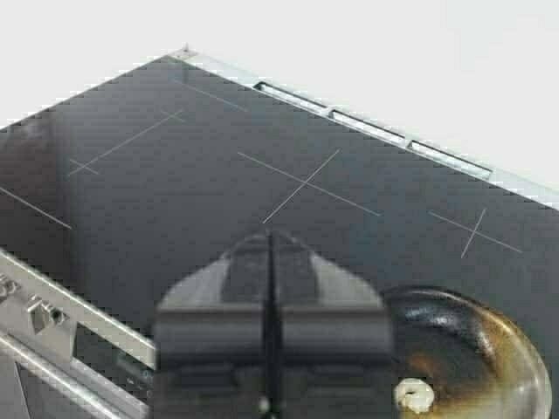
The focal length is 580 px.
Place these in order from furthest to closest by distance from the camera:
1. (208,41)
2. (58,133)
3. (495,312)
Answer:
(208,41)
(58,133)
(495,312)

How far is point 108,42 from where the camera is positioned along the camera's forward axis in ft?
3.599

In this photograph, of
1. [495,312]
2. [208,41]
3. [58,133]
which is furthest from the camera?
[208,41]

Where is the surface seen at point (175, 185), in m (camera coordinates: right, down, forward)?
(-0.132, -0.054, 0.729)

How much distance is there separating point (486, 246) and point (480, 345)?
0.172 meters

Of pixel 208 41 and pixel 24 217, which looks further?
pixel 208 41

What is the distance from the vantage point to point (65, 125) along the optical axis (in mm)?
797

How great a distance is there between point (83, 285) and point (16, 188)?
0.601 feet

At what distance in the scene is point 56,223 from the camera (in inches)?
25.34

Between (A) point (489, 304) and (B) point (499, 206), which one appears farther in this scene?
(B) point (499, 206)

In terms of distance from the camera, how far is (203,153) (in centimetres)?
79.3

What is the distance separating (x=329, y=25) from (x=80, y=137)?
0.412 m

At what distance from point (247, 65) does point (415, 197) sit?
0.397 metres

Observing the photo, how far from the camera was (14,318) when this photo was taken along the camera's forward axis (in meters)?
0.678

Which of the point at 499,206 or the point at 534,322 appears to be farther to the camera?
the point at 499,206

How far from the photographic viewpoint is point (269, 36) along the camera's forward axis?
0.954 m

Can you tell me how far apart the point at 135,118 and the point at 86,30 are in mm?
339

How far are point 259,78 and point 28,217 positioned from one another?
48.8cm

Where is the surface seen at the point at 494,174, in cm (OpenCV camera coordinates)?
(32.1, -8.2, 87.7)

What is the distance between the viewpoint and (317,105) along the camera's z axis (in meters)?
0.960

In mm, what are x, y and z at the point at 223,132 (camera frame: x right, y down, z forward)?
(-84, -140, 843)

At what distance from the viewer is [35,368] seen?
0.660 m

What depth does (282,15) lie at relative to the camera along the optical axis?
3.036ft
